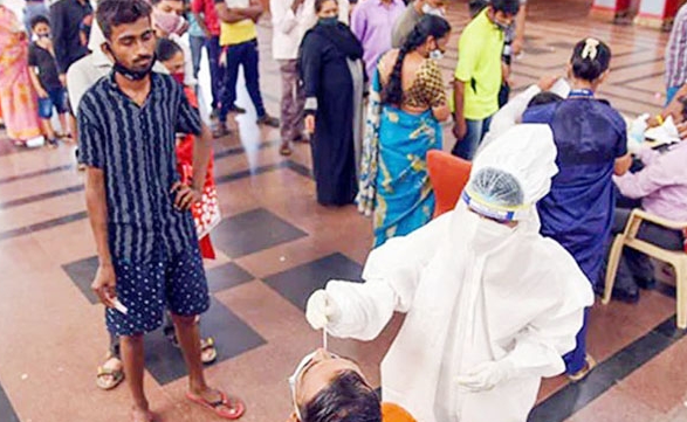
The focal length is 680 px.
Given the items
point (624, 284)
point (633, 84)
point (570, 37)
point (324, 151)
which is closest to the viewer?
point (624, 284)

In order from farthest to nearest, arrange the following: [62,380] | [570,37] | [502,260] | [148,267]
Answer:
[570,37], [62,380], [148,267], [502,260]

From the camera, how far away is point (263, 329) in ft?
10.4

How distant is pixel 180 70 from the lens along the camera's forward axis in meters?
3.31

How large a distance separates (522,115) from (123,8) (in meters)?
1.63

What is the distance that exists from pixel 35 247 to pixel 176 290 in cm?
197

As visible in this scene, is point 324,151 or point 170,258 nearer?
point 170,258

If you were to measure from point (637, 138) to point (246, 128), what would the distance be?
3389mm

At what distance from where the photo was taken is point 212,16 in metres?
5.79

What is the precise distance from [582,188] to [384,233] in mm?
1173

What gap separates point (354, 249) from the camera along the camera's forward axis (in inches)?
153

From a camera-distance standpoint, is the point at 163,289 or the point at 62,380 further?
the point at 62,380

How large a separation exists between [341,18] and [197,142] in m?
2.34

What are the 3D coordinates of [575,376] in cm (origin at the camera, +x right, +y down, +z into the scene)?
(97, 70, 284)

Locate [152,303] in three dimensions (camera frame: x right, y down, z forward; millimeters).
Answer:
(-643, 312, 2279)

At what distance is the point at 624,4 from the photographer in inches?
448

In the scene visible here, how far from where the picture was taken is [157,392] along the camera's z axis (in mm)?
2758

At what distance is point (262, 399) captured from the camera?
2704mm

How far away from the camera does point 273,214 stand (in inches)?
171

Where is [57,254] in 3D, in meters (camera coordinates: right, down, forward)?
(-1.62, 0.25, 3.85)

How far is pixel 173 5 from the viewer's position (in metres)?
4.22

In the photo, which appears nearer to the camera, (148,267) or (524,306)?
(524,306)

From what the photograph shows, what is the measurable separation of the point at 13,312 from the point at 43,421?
2.94 feet
